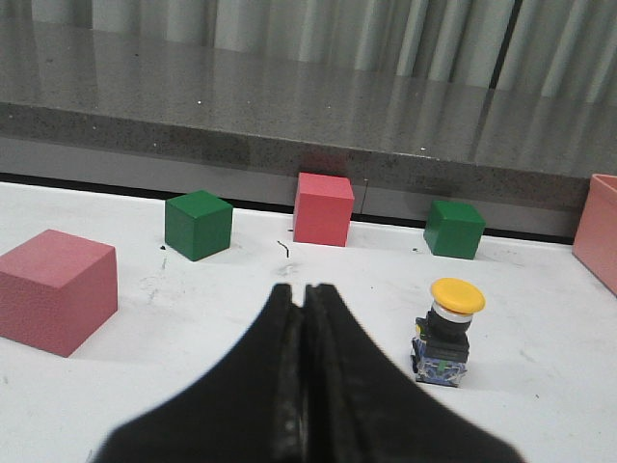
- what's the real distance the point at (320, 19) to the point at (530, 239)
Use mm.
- 706 millimetres or so.
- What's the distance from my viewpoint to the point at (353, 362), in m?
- Its depth is about 0.082 metres.
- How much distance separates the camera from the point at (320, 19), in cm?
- 107.3 centimetres, roughly.
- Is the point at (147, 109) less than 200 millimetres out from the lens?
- No
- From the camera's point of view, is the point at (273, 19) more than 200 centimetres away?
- No
